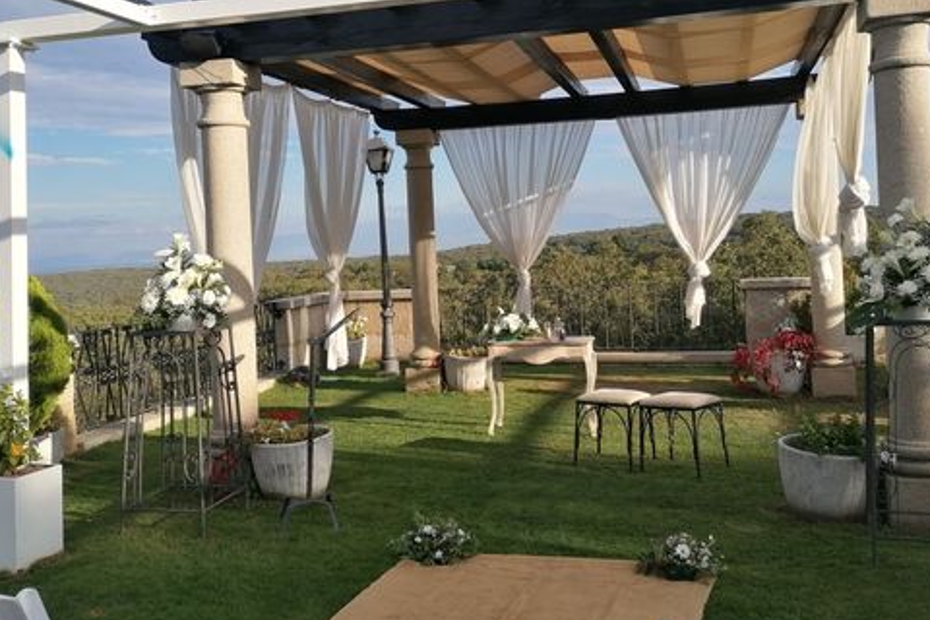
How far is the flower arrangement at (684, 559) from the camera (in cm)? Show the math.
Opposite edges: (637, 558), (722, 558)
Physical size ≈ 36.6 cm
Size in the image = 722 − 637 = 85 px
Focal length ≈ 840 px
Depth = focal length × physical size / size in the image = 840 × 36.6 / 85 = 361.7 cm
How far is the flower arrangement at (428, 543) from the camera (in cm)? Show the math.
Opposite edges: (392, 542), (476, 549)
Physical size ≈ 39.1 cm
Size in the image = √((476 − 392)² + (549 − 542)²) = 84 px
Depth = focal length × physical size / size in the image = 840 × 39.1 / 84 = 391.0 cm
